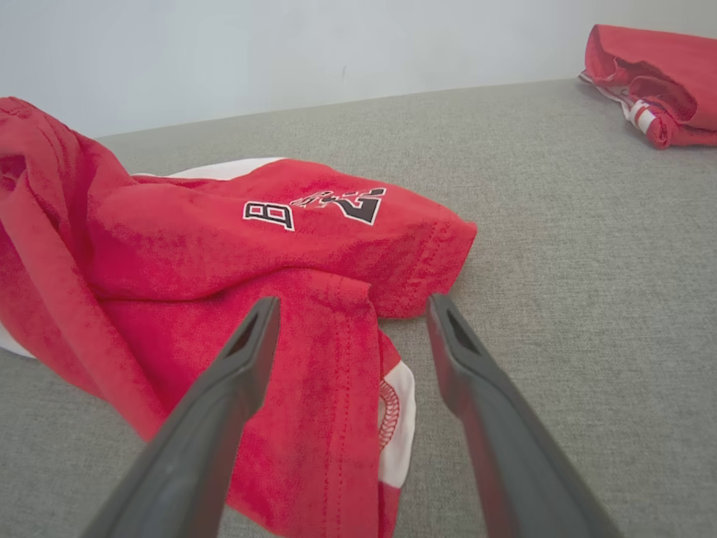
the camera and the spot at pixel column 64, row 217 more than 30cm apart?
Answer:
no
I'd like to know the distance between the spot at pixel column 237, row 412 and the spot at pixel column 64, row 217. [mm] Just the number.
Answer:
171
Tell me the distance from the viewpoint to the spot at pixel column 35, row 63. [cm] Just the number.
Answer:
63.7
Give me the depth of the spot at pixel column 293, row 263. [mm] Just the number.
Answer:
155
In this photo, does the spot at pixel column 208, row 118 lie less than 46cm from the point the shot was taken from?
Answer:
no
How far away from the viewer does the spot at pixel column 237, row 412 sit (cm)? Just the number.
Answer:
7.7
